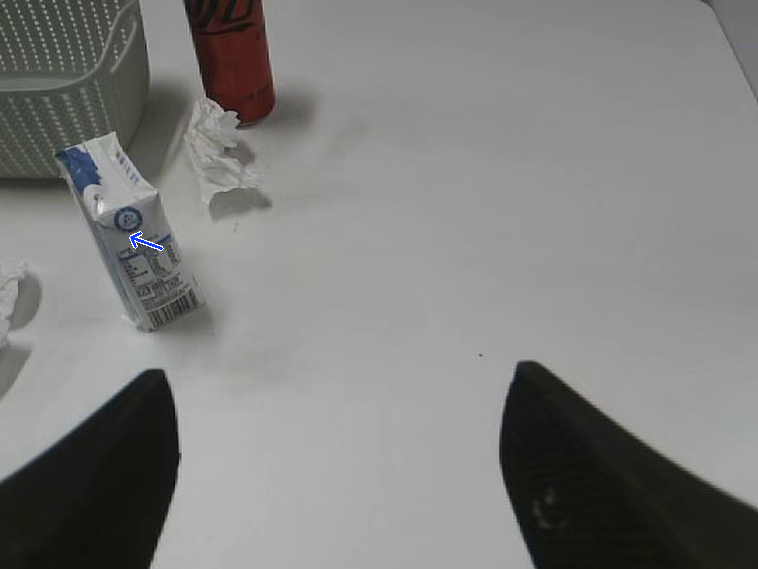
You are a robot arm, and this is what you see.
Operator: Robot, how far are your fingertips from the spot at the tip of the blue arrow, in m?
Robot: 0.262
